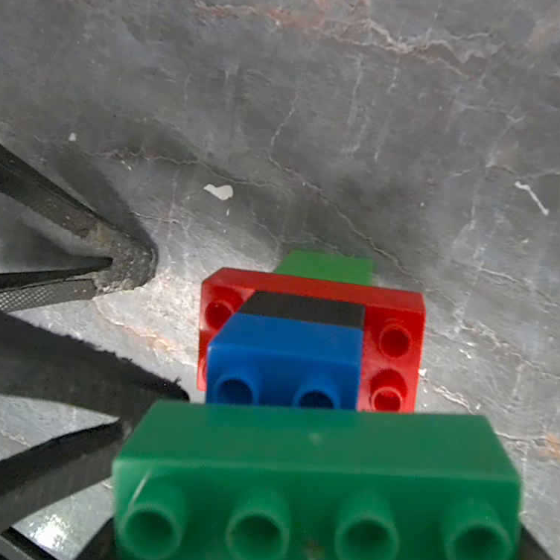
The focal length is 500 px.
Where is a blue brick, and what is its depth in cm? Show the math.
Location: (272, 360)
Endpoints: (207, 356), (361, 364)
Span in pixels = √((361 - 207)² + (364 - 356)²) = 154 px
Actual span ≈ 3.2 cm
Depth = focal length · actual span / span in pixels = 500 · 3.2 / 154 = 10.4 cm
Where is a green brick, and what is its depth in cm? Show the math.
Location: (312, 528)
Endpoints: (116, 528), (516, 547)
Span in pixels = √((516 - 116)² + (547 - 528)²) = 400 px
Actual span ≈ 6.0 cm
Depth = focal length · actual span / span in pixels = 500 · 6.0 / 400 = 7.5 cm
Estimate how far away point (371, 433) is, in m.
0.085
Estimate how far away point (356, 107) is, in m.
0.184
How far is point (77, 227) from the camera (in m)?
0.188
